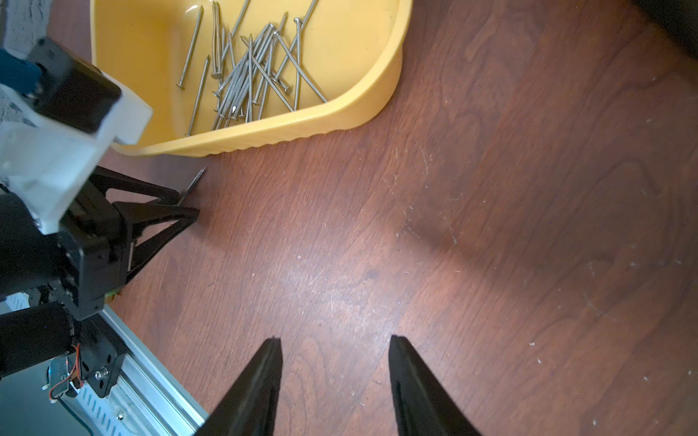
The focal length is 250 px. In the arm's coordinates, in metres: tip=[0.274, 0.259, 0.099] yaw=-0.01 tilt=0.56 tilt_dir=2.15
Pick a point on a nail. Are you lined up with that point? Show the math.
Nail: at (200, 15)
Where the gripper would land: (379, 286)
Offset right in the picture ≈ -0.167 m
Offset up in the picture ≈ 0.223 m
Picture right, in the arm's axes = (cos(yaw), sin(yaw)) = (cos(-0.01), sin(-0.01)) = (1.000, -0.010)
Picture up, in the arm's axes = (-sin(yaw), cos(yaw)) = (0.010, 1.000)
Move = offset right * picture right + offset up * picture up = -0.167 * (1.000, -0.010) + 0.223 * (0.010, 1.000) = (-0.165, 0.225) m
New position = tip + move = (0.274, 0.259) + (-0.165, 0.225) = (0.109, 0.484) m
Distance to move = sqrt((-0.165)^2 + 0.225^2) = 0.279 m
Lined up (within 0.02 m)? 0.279 >= 0.02, so no
